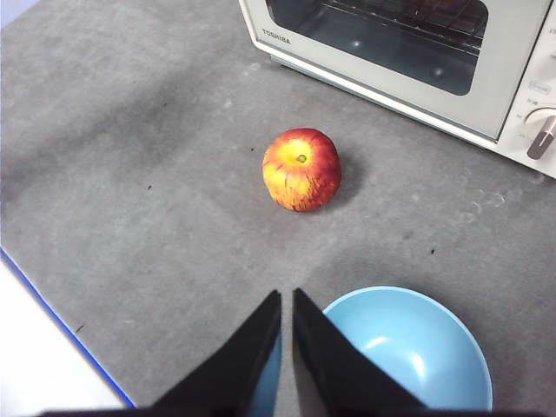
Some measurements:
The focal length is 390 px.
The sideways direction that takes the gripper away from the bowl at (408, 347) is left.
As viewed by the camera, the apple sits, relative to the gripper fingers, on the right.
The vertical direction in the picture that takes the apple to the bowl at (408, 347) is down.
